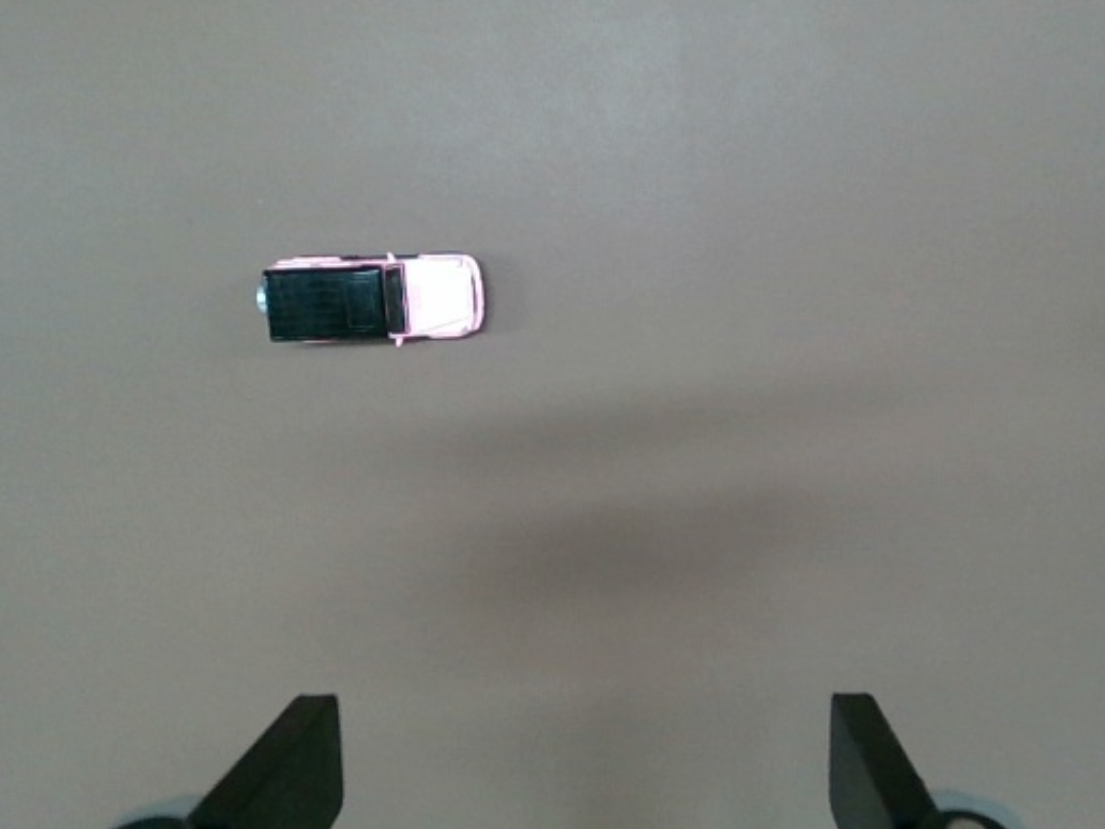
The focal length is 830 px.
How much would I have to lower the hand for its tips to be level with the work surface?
The tips are 38.8 centimeters up.
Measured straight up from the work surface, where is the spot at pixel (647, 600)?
Its height is 0.0 centimeters.
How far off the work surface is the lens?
It's 53.6 centimeters up.
